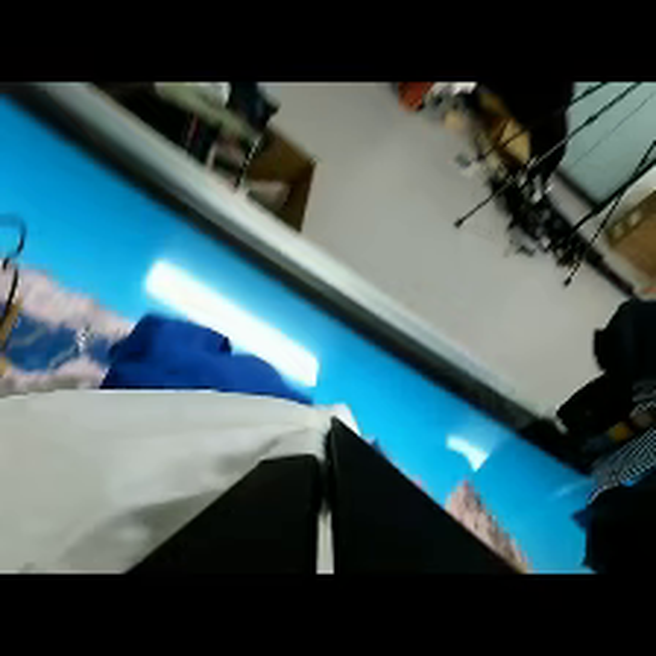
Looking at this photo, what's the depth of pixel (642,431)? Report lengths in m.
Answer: About 1.077 meters
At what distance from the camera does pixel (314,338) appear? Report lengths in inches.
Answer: About 38.7 inches
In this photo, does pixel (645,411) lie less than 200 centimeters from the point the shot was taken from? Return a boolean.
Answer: True
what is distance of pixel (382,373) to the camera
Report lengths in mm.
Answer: About 1030 millimeters
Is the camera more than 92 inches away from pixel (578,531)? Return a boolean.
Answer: False
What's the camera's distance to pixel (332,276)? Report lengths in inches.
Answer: About 41.1 inches
